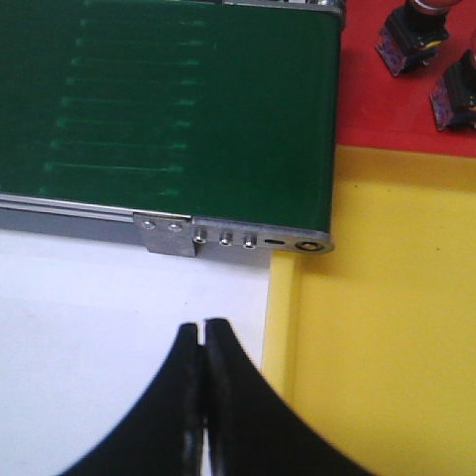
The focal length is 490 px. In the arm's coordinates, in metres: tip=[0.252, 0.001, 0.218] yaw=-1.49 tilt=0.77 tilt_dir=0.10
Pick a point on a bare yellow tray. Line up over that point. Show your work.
Bare yellow tray: pixel (402, 327)
Going straight down, the gripper lands at: (218, 408)
Gap right in the picture ~ 0.117 m
Gap up in the picture ~ 0.046 m
Picture right, in the arm's axes = (cos(yaw), sin(yaw)) = (cos(-1.49), sin(-1.49)) = (0.081, -0.997)
Picture up, in the arm's axes = (-sin(yaw), cos(yaw)) = (0.997, 0.081)
Move = gap right * picture right + gap up * picture up = 0.117 * (0.081, -0.997) + 0.046 * (0.997, 0.081) = (0.055, -0.113) m
Goal = tip + move = (0.252, 0.001) + (0.055, -0.113) = (0.307, -0.112) m
Length of the move = sqrt(0.055**2 + (-0.113)**2) = 0.126 m
Lined up already (within 0.02 m)? 0.126 >= 0.02, so no
